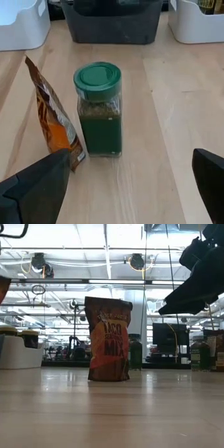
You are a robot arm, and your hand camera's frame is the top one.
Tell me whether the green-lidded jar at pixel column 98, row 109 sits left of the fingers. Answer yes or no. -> Yes.
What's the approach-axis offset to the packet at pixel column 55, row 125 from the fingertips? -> Looks like 3.3 inches.
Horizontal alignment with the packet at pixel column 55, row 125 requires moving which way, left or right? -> Left, judging by the image.
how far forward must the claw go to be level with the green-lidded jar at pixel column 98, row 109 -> 3.8 inches along the approach axis.
